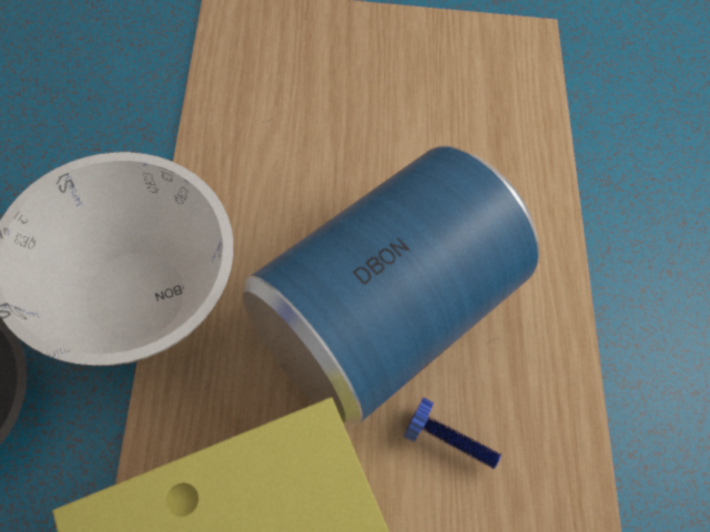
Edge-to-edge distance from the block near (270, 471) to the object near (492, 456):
30 mm
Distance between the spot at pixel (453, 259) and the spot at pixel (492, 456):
90 mm
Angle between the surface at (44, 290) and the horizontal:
63 degrees
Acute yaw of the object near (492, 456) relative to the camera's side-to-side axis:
28 degrees
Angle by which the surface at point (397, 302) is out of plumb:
65 degrees
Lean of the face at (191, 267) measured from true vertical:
30 degrees
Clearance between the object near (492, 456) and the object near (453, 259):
12 mm
